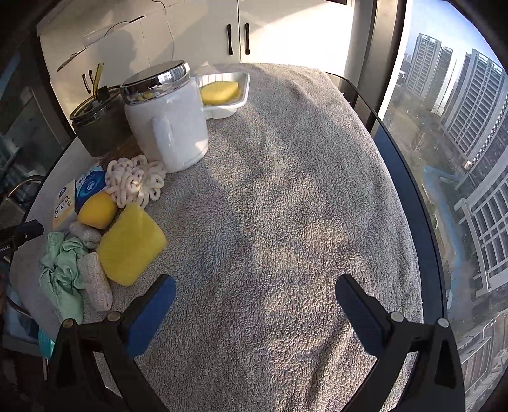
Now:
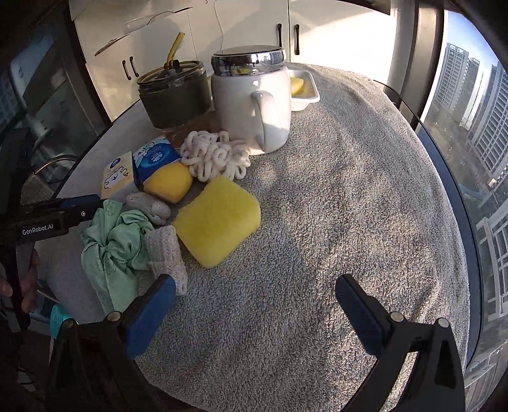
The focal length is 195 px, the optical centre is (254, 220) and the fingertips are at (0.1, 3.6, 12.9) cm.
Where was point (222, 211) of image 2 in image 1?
[128, 236]
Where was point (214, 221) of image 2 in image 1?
[122, 247]
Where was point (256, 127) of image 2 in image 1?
[164, 149]
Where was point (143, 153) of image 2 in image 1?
[81, 182]
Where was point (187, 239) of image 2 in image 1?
[105, 264]
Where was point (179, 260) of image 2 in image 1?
[102, 281]
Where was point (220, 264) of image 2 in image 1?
[135, 283]
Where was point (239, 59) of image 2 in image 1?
[143, 85]
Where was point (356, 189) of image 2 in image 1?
[269, 198]
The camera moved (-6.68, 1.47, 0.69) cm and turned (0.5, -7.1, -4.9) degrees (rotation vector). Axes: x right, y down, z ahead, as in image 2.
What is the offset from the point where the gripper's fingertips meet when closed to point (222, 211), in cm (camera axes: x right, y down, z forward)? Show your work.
In image 1: (128, 236)
Lens distortion: too large to triangulate
Estimated depth ≈ 14.9 cm
Right of the camera = (x - centre x) × depth / focal length = (222 - 254) × 14.9 / 195 = -2.4 cm
Down from the camera = (y - centre y) × depth / focal length = (211 - 220) × 14.9 / 195 = -0.7 cm
From the fingertips = (right, down, depth) - fingertips = (-2.4, -0.7, 14.9) - (0.1, 3.6, 12.9) = (-2.5, -4.3, 2.0) cm
Is that point where the fingertips would close? no
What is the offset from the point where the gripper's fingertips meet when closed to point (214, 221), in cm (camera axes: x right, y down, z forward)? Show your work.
In image 1: (122, 247)
Lens distortion: too large to triangulate
Estimated depth ≈ 14.5 cm
Right of the camera = (x - centre x) × depth / focal length = (214 - 254) × 14.5 / 195 = -3.0 cm
Down from the camera = (y - centre y) × depth / focal length = (221 - 220) × 14.5 / 195 = 0.1 cm
From the fingertips = (right, down, depth) - fingertips = (-3.0, 0.1, 14.5) - (0.1, 3.6, 12.9) = (-3.1, -3.5, 1.6) cm
Is that point where the fingertips would close? no
